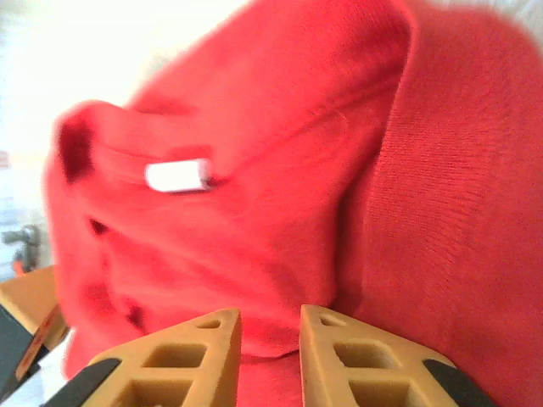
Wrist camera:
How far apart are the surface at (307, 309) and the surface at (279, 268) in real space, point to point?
1.6 centimetres
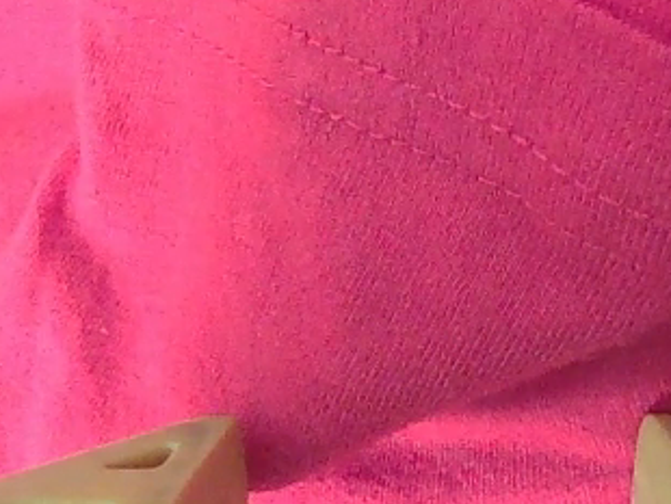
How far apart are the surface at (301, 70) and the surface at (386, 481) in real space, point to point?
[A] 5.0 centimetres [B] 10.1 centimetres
[A] 5.0 centimetres
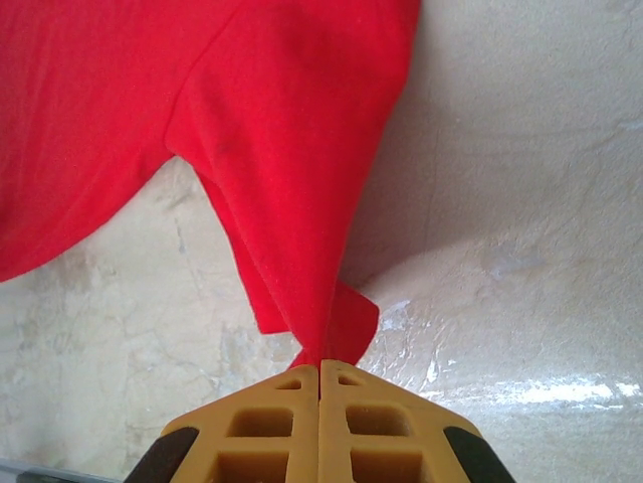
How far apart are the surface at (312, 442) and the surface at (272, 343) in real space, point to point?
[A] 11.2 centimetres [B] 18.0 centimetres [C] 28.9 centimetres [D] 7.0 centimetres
[B] 18.0 centimetres
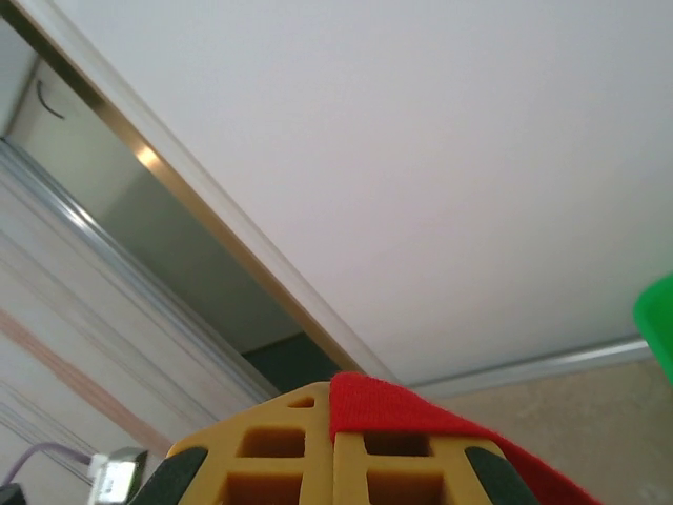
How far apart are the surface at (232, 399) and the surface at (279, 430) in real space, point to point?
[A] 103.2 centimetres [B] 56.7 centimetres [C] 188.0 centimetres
[A] 103.2 centimetres
